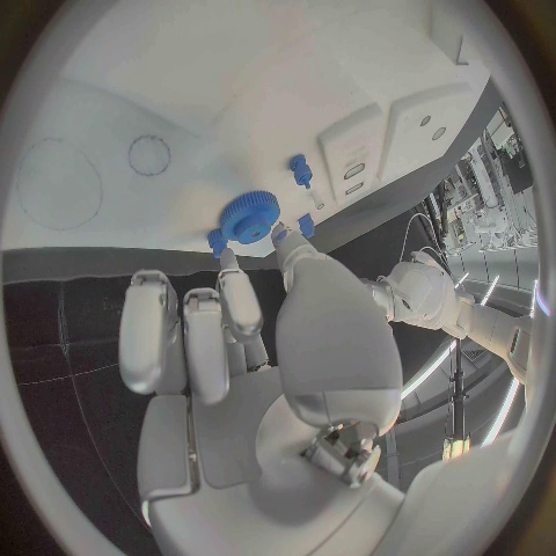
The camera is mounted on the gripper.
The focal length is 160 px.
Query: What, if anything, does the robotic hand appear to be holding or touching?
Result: The hand appears to be gripping a blue toothed wheel between its thumb and a finger.
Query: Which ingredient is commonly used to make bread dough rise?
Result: Yeast.
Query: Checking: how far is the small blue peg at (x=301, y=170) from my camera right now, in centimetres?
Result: 10.6
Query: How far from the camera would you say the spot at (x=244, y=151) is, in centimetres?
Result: 8.6
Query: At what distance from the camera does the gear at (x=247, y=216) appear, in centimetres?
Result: 13.5
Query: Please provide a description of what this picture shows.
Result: A fisheye view shows a pale robotic hand reaching toward blue parts on a white surface marked with hand-drawn circles, with another robotic arm and a cluttered room at the right.
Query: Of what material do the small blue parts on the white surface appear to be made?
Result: They appear to be plastic.
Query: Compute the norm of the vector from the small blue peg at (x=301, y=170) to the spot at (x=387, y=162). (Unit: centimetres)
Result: 11.5
